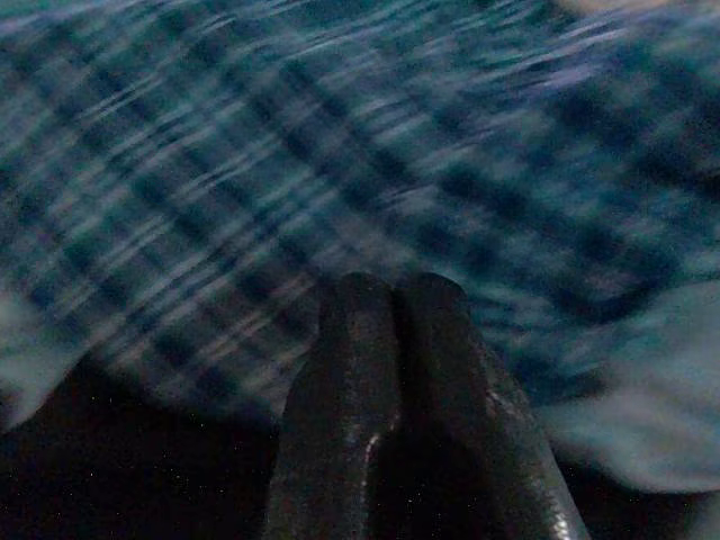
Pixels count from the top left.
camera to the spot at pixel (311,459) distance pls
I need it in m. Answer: 0.05 metres
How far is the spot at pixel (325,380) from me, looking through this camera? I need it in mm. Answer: 54 millimetres
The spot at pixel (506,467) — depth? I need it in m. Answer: 0.05 metres
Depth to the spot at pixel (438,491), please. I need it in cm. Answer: 5 centimetres
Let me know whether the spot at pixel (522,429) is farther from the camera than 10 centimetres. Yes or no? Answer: No
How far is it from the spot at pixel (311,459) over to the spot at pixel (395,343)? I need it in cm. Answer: 2 centimetres
